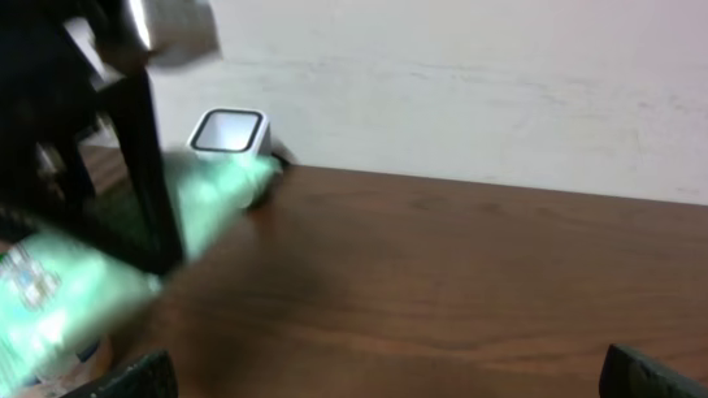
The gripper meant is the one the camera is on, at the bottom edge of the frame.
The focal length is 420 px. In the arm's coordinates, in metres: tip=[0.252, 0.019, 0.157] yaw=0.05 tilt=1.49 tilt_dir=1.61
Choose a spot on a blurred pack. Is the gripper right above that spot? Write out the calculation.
Blurred pack: at (57, 307)
Spot straight below the gripper: below the image
Gap right in the image ~ -0.125 m
Gap up in the image ~ 0.061 m
Image right, in the arm's axes = (cos(yaw), sin(yaw)) = (cos(0.05), sin(0.05)) = (0.999, 0.050)
Image up, in the arm's axes = (-sin(yaw), cos(yaw)) = (-0.050, 0.999)
Move = gap right * image right + gap up * image up = -0.125 * (0.999, 0.050) + 0.061 * (-0.050, 0.999) = (-0.128, 0.055) m
Target = tip + move = (0.252, 0.019) + (-0.128, 0.055) = (0.124, 0.074) m
Distance to move = sqrt((-0.128)**2 + 0.055**2) = 0.139 m
Lined up (within 0.02 m)? 0.139 >= 0.02, so no
